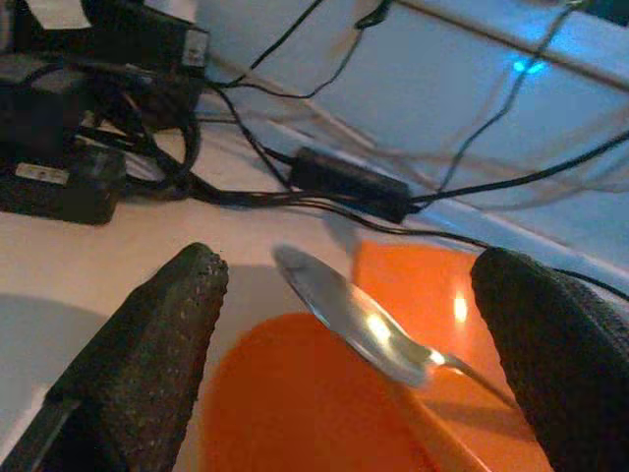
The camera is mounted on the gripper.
1. The spot at (28, 69) to the spot at (532, 249), how far? Give it in centimeters. Leave out the unit.
46.7
2. What's the as-the-crow-flies distance from the spot at (203, 223) to the spot at (494, 307)? Give it in centimeters. Leave out the unit.
23.6
3. Is the spot at (532, 249) farther from the camera than the spot at (203, 223), or is it the other way around?
spot at (532, 249)
